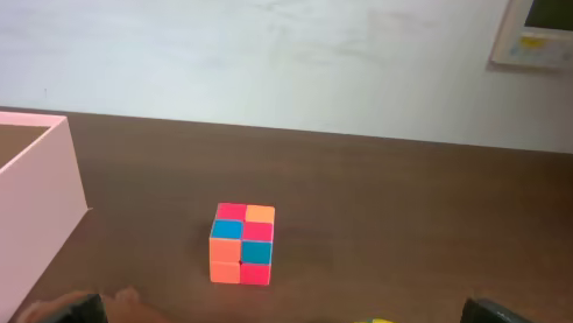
Does the spot at 147,212 appear closer to the camera than the spot at 273,154 in this picture? Answer: Yes.
Does the spot at 341,32 appear closer to the camera than the spot at 453,245 in this picture? Answer: No.
Does the spot at 275,276 appear closer to the camera than the spot at 464,184 in this picture? Answer: Yes.
Need depth of the spot at 361,6 from the camera. Round it. Write numbers in words. Answer: Fifty-four centimetres.
